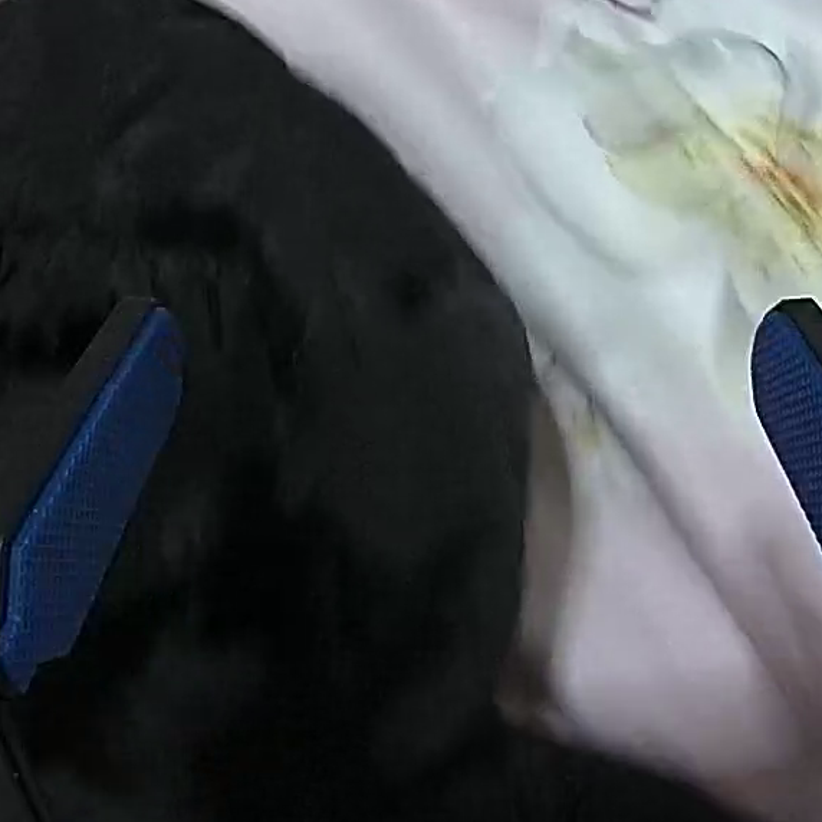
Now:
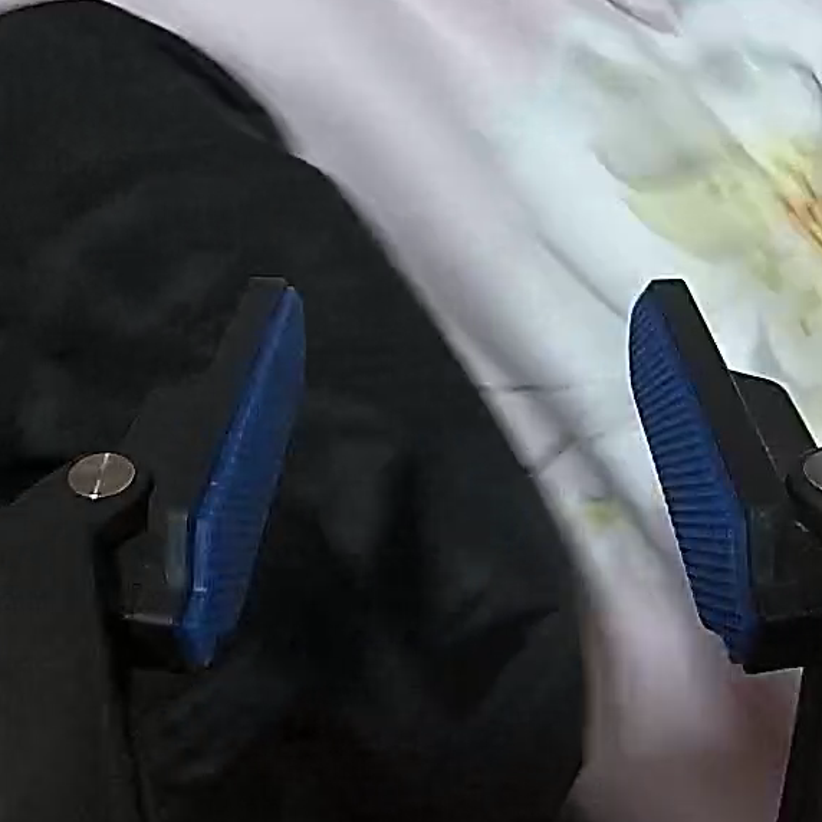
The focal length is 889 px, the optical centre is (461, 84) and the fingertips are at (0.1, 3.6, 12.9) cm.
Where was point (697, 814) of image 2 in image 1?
[670, 715]
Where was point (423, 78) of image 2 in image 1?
[430, 55]
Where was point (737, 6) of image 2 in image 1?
out of view
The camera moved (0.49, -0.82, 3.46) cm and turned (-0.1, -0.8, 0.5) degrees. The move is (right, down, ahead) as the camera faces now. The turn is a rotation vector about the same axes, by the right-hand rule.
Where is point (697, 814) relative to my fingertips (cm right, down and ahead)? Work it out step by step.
Match in image 1: (670, 715)
Lens distortion: too large to triangulate
Depth by eye ≈ 13.9 cm
Right of the camera ≈ 5.1 cm
Down from the camera ≈ 15.9 cm
From the fingertips = (right, down, depth) - fingertips = (5.1, 15.9, 13.9) - (0.1, 3.6, 12.9) = (5.0, 12.3, 1.0) cm
Is that point where the fingertips would close? no
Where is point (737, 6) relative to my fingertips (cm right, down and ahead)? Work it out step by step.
Match in image 1: out of view, so can't triangulate
Depth by eye ≈ 27.3 cm
Right of the camera ≈ 8.8 cm
Down from the camera ≈ -2.5 cm
From the fingertips = (right, down, depth) - fingertips = (8.8, -2.5, 27.3) - (0.1, 3.6, 12.9) = (8.7, -6.1, 14.4) cm
Is that point where the fingertips would close? no
